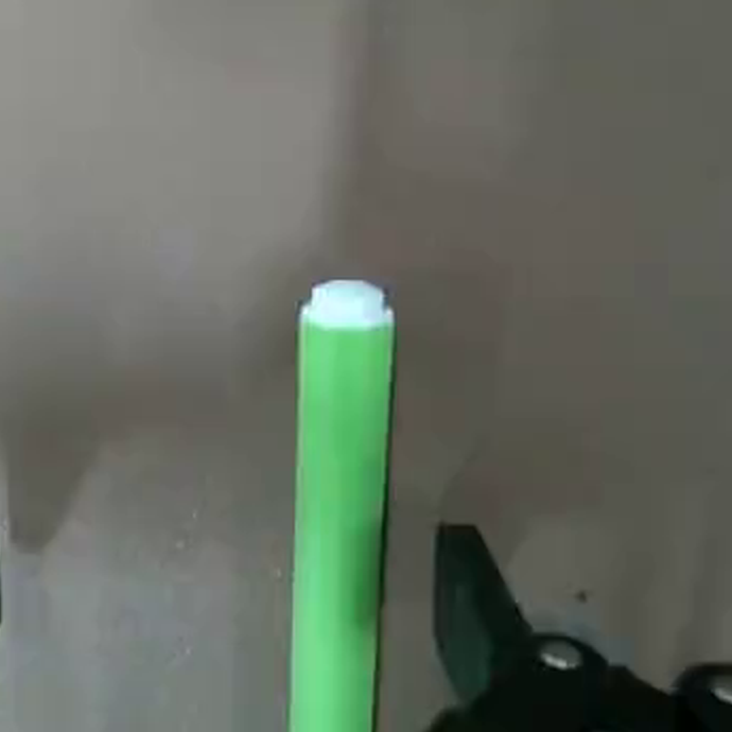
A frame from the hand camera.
### What's the offset between my fingertips and the green stick, per axis of my own frame?
Move 0.9 in right, 0.3 in up and 0.3 in back.

